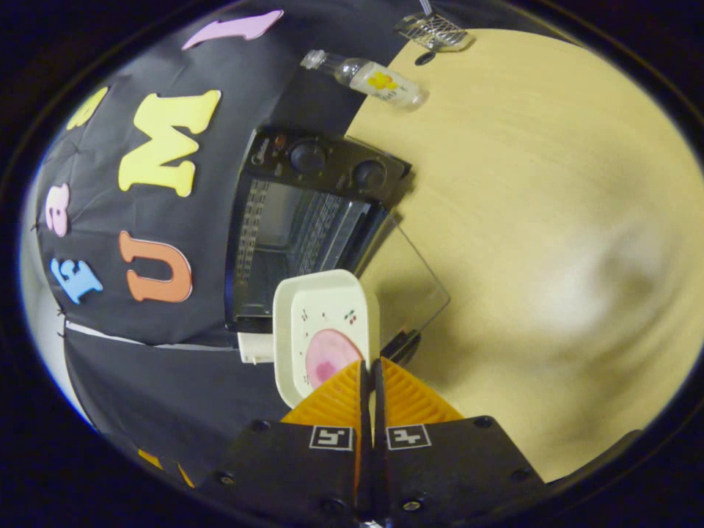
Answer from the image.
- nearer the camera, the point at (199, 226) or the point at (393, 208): the point at (393, 208)
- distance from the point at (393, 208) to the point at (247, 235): 19.4 centimetres
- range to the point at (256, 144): 18.1 centimetres
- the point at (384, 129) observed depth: 34.3 centimetres
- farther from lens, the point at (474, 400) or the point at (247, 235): the point at (247, 235)
